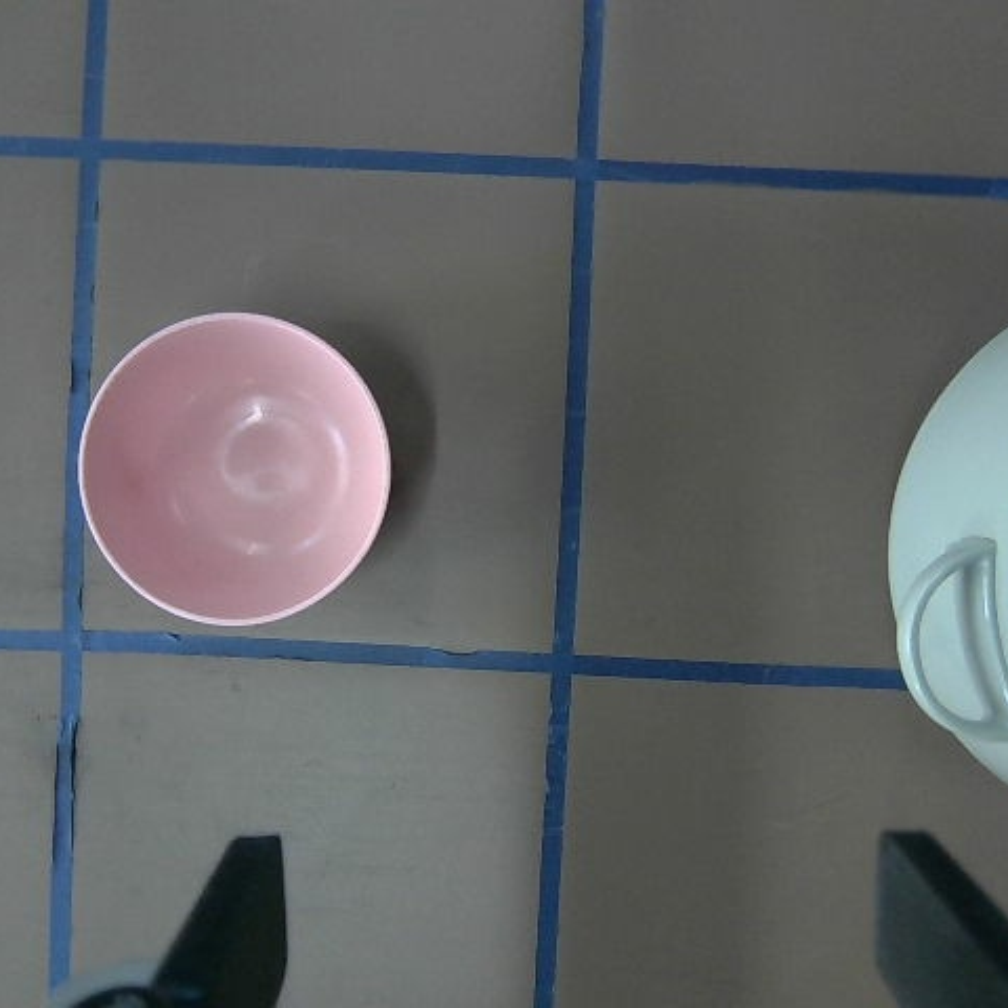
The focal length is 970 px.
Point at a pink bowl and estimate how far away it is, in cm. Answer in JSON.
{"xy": [234, 456], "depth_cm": 46.7}
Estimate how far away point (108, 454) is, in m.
0.430
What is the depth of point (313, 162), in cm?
46.8
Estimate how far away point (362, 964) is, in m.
0.478
